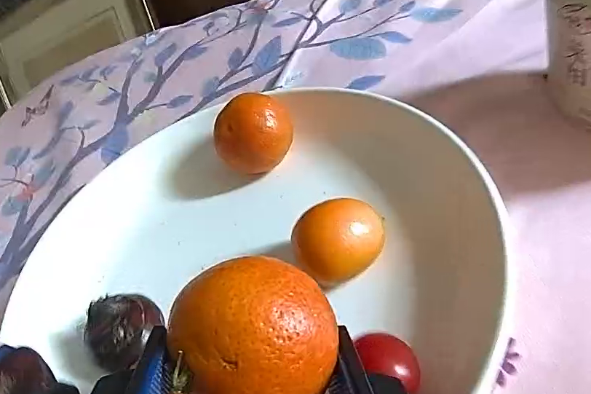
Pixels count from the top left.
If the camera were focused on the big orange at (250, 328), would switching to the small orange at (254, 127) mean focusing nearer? no
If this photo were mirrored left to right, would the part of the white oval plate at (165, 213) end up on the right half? yes
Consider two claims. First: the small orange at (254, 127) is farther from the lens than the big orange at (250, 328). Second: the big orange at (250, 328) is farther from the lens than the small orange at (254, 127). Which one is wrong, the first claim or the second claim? the second claim
